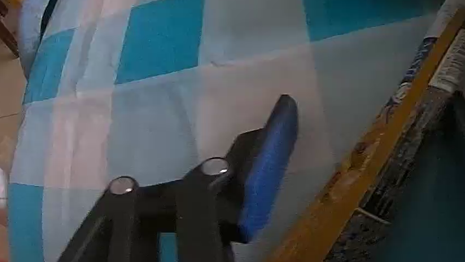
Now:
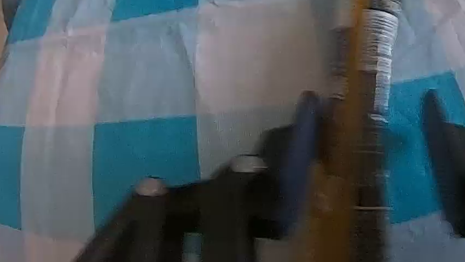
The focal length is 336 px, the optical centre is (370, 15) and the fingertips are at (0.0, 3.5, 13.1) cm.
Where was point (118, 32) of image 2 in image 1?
[123, 95]
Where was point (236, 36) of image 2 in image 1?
[236, 99]
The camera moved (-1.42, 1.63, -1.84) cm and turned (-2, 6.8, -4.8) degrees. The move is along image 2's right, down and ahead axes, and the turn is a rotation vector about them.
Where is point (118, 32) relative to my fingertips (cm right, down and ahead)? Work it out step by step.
In image 1: (123, 95)
Lens distortion: too large to triangulate
Depth by eye: about 13.8 cm
Right of the camera: about -13.0 cm
Down from the camera: about 0.9 cm
Offset = (right, down, depth) - fingertips = (-13.0, 0.9, 13.8) - (0.0, 3.5, 13.1) = (-13.0, -2.6, 0.7) cm
Would the fingertips close on that exact spot? no
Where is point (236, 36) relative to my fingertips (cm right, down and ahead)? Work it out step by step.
In image 1: (236, 99)
Lens distortion: significant, but it mostly cancels in the depth
With the camera's turn undone = (236, 99) rotated by (2, -6.8, 4.8) degrees = (182, 77)
Parallax in x = 182 - 236 = -54 px
Pixels from centre = 182 - 370 = -188 px
Depth = (focal length * move right - pixels from centre * move ahead) / parallax = (336 * (-1.42) - (-188) * (-1.84)) / (-54) = (-477.12 - 345.92) / (-54) = -823.04 / (-54) = 15.2 cm
Right of the camera: about -6.4 cm
Down from the camera: about 1.0 cm
Offset = (right, down, depth) - fingertips = (-6.4, 1.0, 15.2) - (0.0, 3.5, 13.1) = (-6.4, -2.5, 2.1) cm
Would the fingertips close on that exact spot? no
